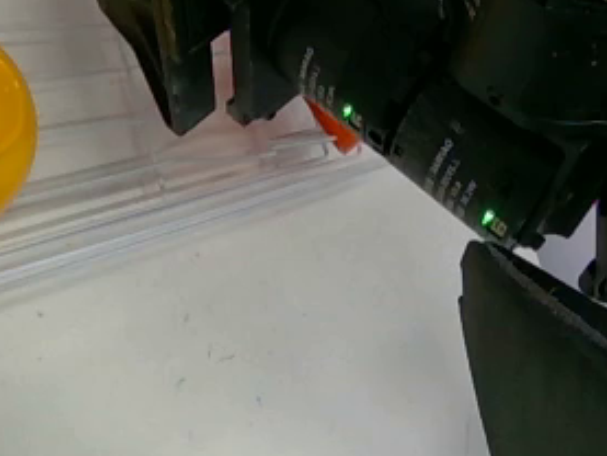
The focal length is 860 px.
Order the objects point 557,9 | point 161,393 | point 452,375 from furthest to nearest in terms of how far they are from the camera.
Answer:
1. point 452,375
2. point 161,393
3. point 557,9

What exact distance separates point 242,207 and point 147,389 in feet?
0.48

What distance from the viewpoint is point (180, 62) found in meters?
0.30

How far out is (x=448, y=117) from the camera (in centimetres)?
26.2

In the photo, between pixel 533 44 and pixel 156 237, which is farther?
pixel 156 237

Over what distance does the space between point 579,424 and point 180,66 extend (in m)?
0.24

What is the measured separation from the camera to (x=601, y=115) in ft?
0.77

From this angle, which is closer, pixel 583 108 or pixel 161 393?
pixel 583 108

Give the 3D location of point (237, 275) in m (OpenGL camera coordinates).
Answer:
(-0.044, -0.031, -0.572)

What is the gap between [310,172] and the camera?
65.2cm

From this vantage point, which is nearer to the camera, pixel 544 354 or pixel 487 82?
pixel 544 354

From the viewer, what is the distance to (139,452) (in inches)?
19.08

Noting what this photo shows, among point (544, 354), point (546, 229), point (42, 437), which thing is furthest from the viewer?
point (42, 437)

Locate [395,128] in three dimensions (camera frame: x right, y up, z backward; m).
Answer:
(0.029, 0.032, -0.276)

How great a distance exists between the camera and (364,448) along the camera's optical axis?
2.100 feet

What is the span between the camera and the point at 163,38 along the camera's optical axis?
29.2 centimetres

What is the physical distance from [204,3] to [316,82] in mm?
46

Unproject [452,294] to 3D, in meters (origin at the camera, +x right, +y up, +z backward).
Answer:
(0.131, -0.058, -0.776)

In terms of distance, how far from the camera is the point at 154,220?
1.721ft

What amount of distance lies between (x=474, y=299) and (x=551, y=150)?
0.12 metres

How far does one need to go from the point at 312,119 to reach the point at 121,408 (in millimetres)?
284

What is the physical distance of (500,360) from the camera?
5.04 inches

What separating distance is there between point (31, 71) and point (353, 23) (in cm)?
26.3
